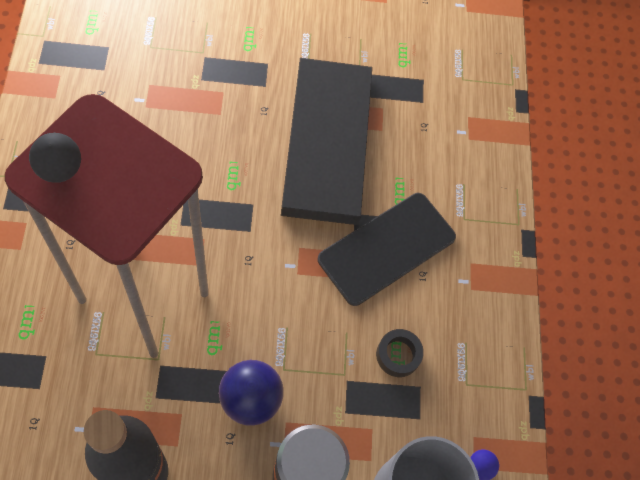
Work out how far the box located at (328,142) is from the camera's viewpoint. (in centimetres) Around 97.6cm
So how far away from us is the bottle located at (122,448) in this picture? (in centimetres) Around 64.0cm
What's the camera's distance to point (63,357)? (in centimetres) Around 86.9cm
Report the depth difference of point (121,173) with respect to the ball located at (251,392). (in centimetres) Around -16.1cm
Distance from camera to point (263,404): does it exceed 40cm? Yes
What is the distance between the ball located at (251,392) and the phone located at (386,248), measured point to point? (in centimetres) Around 24.6cm
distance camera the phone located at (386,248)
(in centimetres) Around 94.5cm
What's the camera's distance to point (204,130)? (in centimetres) Around 99.6cm
